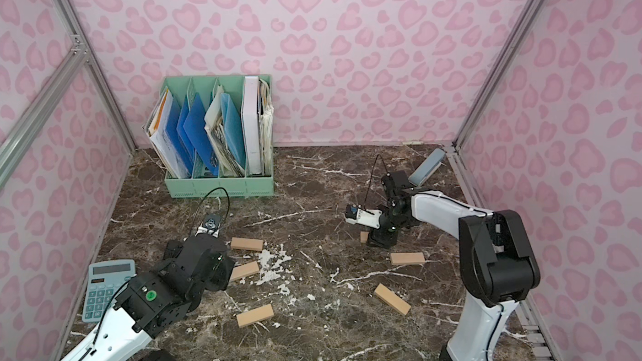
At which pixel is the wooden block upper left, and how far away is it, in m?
(250, 244), 0.986 m
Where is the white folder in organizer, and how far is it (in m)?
(251, 121), 0.961 m
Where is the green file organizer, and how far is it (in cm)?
(208, 136), 97.3 cm
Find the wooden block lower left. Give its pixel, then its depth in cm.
(265, 312), 85.8 cm
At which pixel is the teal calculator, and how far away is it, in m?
(100, 274), 0.903 m
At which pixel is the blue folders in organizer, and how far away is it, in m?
(190, 135), 1.008 m
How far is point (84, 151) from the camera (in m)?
1.002
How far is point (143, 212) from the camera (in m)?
1.064
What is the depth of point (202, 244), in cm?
54.9
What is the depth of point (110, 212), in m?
1.106
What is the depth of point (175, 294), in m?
0.509
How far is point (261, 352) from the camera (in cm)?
80.6
